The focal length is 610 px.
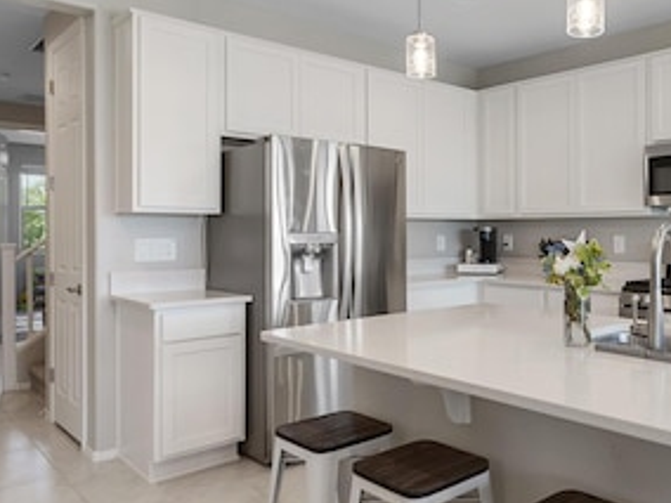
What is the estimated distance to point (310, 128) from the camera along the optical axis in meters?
4.08

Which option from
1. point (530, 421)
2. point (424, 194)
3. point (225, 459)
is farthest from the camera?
point (424, 194)

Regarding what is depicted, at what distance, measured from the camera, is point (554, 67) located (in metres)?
4.58

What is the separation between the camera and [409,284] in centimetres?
414

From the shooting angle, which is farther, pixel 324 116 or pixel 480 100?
pixel 480 100

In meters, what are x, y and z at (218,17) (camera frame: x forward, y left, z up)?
(4.05, 0.66, 1.45)

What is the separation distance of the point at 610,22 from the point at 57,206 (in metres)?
3.72

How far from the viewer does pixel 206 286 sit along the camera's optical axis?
407cm

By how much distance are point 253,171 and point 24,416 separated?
2512 millimetres

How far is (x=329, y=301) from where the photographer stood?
11.9 ft

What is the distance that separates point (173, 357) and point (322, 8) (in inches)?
91.7

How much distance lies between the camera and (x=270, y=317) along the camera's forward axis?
11.2ft

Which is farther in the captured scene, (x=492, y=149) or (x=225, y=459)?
(x=492, y=149)

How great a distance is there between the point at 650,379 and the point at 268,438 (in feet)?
8.16

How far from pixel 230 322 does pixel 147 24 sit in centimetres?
161

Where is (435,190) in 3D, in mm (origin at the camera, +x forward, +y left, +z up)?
(4682, -804, 475)

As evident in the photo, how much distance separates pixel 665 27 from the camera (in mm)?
3712

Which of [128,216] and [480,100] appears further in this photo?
[480,100]

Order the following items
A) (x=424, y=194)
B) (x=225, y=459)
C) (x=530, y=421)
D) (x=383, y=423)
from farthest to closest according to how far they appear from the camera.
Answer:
1. (x=424, y=194)
2. (x=225, y=459)
3. (x=383, y=423)
4. (x=530, y=421)

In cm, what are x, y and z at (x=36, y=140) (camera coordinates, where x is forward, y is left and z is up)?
(914, 366, 145)

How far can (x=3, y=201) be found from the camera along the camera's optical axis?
8.60m

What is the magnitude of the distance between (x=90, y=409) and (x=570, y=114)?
347 centimetres

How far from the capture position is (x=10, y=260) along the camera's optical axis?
19.9 ft
